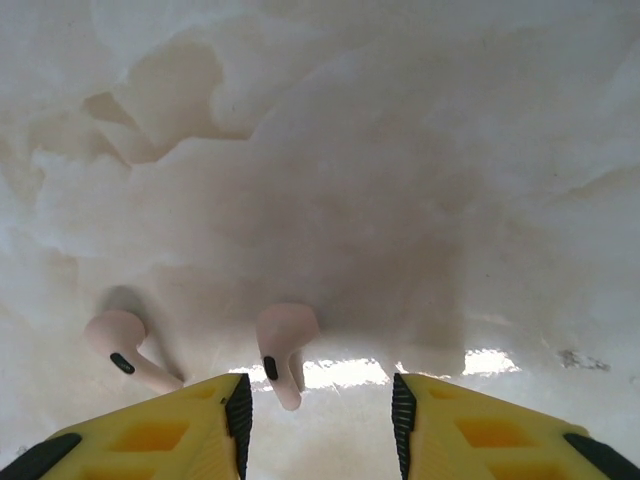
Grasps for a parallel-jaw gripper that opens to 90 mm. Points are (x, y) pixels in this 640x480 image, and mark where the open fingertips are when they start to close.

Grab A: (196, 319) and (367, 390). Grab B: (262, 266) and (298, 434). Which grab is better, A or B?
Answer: A

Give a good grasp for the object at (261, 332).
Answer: [[230, 340], [337, 357]]

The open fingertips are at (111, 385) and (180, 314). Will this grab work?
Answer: Yes

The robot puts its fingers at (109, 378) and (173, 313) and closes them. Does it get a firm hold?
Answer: Yes

